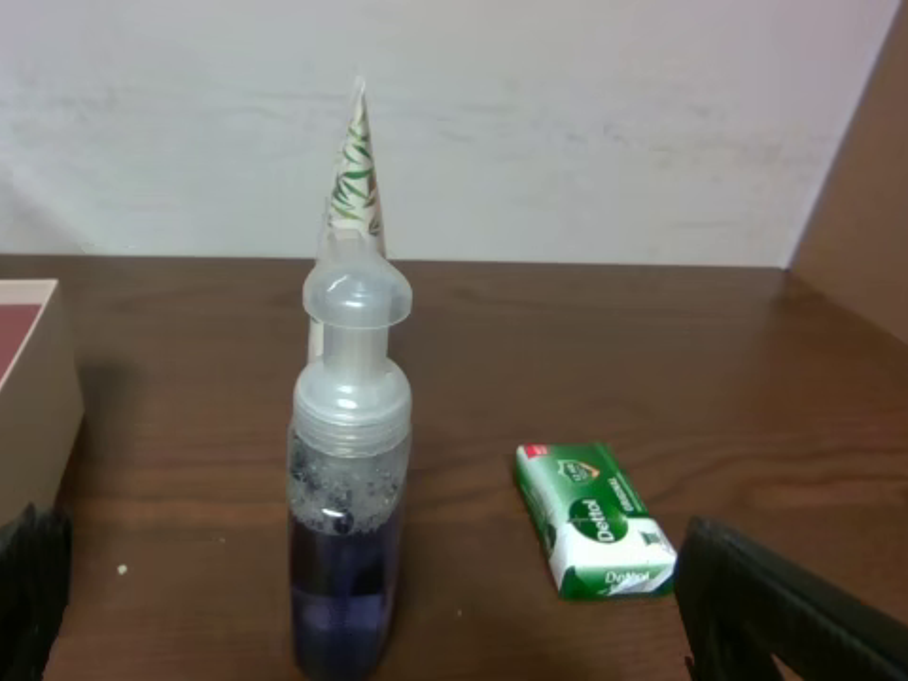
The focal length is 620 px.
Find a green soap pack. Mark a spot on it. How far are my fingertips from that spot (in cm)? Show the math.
Where the fingertips would meet: pixel (369, 563), depth ≈ 9.5 cm
Green soap pack: pixel (610, 551), depth ≈ 28.1 cm
Forward = object depth − fingertip depth = 28.1 − 9.5 = 18.6 cm
Right of the fingertips ≈ 11.0 cm
Down from the fingertips ≈ 6.3 cm
Total distance = √(forward² + right² + down²) = √(18.6² + 11.0² + 6.3²) = 22.5 cm
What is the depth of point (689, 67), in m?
0.56
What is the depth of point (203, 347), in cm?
46.1
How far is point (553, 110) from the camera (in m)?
0.56
